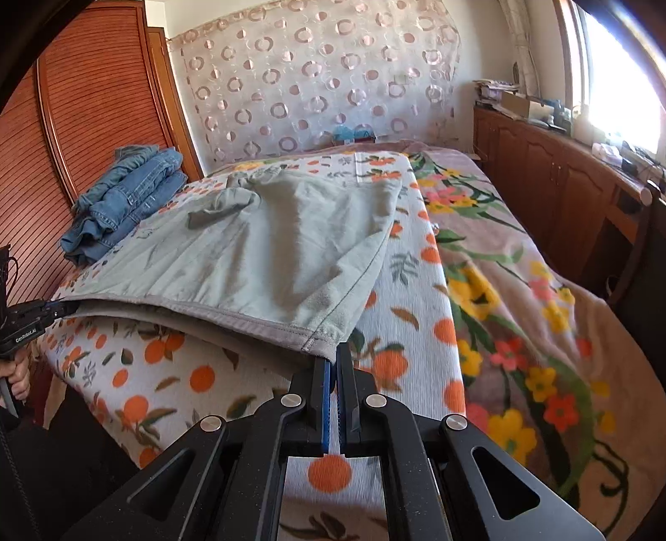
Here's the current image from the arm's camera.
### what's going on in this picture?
a black gripper is at the edge of a pale grey-green piece of cloth laid out on a bed with patterned covers, with folded denim nearby and wooden furniture around the room.

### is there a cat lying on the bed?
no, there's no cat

### How far off is the orange-print sheet located at [413, 300] from whoever took this picture, in millimetres?
approx. 179 millimeters

### Depth of the surface at [148, 254] from the viewer, in millimetres?
approx. 294 millimeters

### How far apart, point to point, are the surface at [429, 358] and the orange-print sheet located at [413, 300], in millimetres?
approx. 48 millimeters

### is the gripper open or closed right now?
it looks nearly closed, with just a narrow gap between the fingers.

